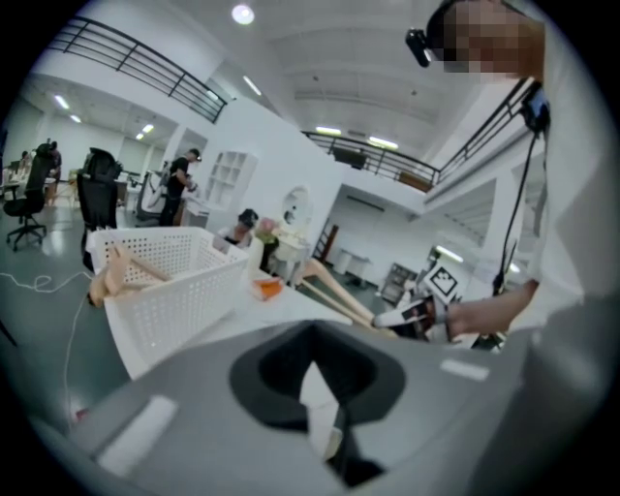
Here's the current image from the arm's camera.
Q1. Given 10 cm, is the point at column 194, row 341 nearer the camera than that? Yes or no?
A1. no

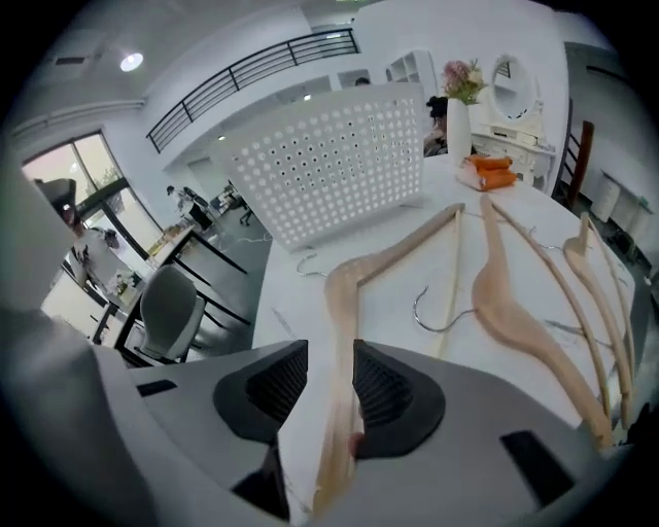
Q2. Given 28 cm, is the point at column 400, row 303 nearer the camera than that? Yes or no?
A2. yes

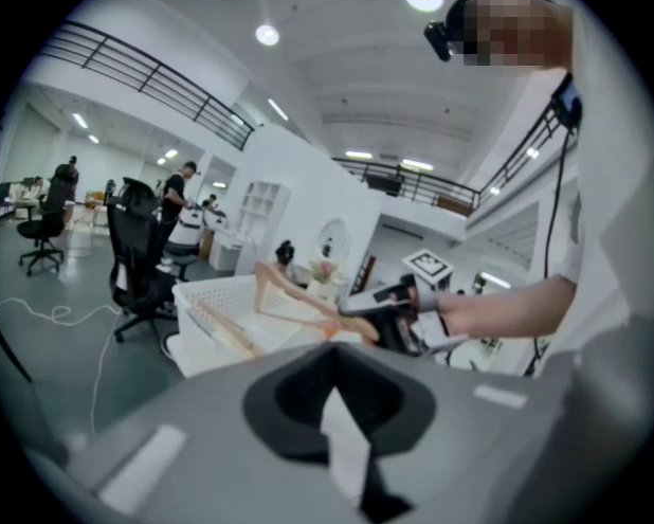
Q3. Given 400 cm, is the point at column 304, row 202 nearer the camera than that? Yes or no?
A3. yes

